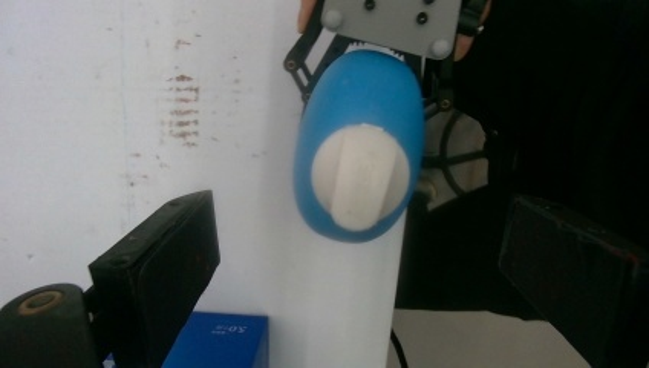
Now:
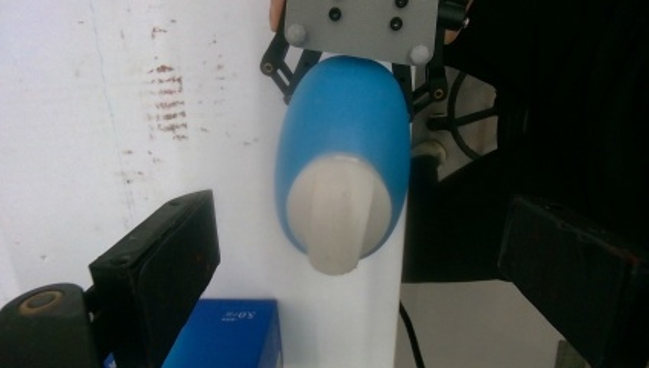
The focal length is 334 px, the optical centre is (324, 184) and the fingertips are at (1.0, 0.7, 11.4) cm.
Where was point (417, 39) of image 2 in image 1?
[439, 33]
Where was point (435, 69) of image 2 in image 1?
[444, 80]
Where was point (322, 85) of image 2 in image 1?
[349, 69]
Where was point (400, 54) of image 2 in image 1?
[423, 46]
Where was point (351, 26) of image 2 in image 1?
[382, 16]
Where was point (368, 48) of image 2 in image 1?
[395, 37]
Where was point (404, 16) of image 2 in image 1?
[430, 12]
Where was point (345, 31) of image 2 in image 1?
[376, 20]
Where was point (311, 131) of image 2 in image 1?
[338, 105]
